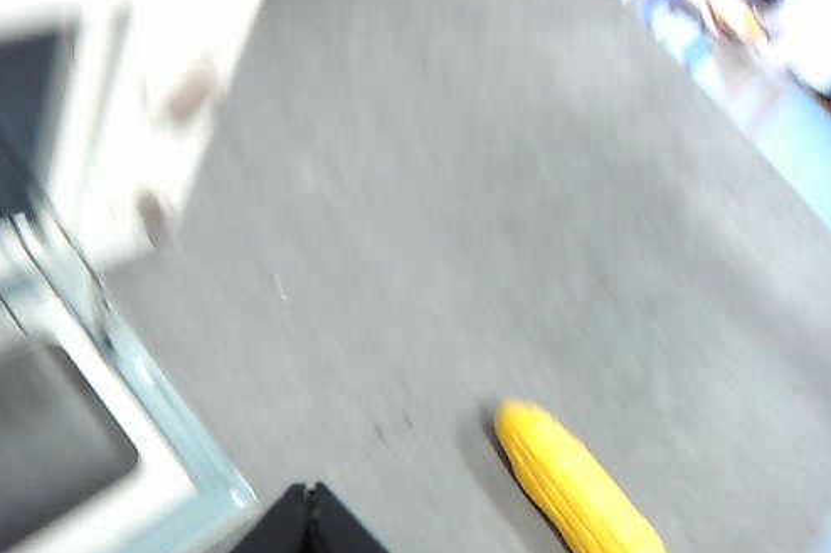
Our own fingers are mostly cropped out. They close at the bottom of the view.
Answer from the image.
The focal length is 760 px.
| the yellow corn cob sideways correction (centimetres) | 17.9 to the right |
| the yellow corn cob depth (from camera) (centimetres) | 45.7 |
